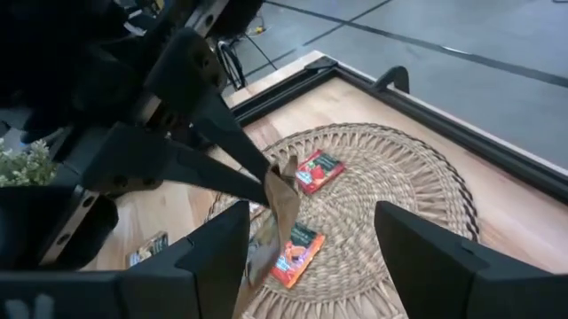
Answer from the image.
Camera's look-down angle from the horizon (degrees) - 41 degrees
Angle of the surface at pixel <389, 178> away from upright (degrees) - 88 degrees
